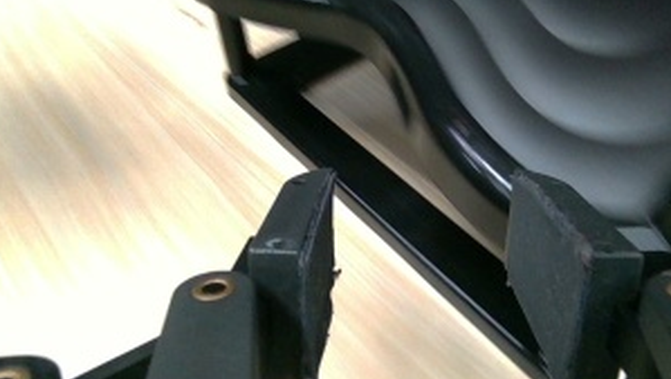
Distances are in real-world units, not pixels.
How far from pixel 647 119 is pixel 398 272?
13.4 cm

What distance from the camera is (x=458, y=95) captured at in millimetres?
156

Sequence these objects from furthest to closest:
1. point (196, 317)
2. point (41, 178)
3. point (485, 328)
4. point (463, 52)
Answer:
point (41, 178), point (485, 328), point (463, 52), point (196, 317)

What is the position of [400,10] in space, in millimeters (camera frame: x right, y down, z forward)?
(25, -68, 181)

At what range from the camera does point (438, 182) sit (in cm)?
15.3

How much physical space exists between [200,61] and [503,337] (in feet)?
0.885

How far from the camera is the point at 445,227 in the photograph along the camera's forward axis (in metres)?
0.238

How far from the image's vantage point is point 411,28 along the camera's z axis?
17.5cm

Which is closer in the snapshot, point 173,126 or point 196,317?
point 196,317

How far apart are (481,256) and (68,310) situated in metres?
0.196

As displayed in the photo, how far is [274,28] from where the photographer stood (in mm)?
215

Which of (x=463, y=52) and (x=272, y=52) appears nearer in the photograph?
(x=463, y=52)

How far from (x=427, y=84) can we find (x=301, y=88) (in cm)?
16.8

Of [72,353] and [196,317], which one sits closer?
[196,317]

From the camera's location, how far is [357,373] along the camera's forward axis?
21.0 cm

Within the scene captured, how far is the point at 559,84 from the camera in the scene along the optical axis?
0.154 m

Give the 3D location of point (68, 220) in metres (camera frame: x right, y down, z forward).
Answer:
(-0.142, 0.016, 0.272)

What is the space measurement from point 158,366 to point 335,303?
0.178 metres

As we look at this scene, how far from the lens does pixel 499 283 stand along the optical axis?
0.715 feet

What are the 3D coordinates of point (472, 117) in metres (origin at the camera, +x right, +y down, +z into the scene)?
(0.043, -0.023, 0.150)

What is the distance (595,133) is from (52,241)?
26.0 cm

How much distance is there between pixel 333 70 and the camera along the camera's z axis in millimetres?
332

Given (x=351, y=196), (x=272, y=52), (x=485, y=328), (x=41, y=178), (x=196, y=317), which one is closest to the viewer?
(x=196, y=317)
